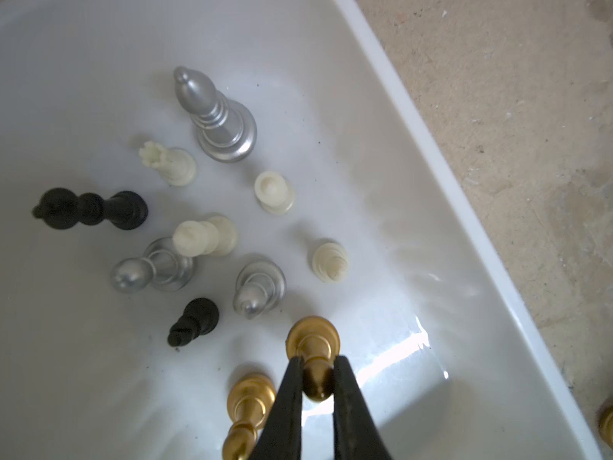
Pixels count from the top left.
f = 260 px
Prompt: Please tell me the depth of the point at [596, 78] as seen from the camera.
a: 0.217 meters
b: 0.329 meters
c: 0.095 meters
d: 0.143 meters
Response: d

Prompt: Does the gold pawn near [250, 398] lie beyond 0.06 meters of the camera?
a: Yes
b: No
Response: a

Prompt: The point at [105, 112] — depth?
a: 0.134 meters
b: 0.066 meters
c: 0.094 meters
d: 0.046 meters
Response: a

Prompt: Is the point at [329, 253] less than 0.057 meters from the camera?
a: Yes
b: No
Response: b

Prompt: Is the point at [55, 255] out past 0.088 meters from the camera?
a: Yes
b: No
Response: a

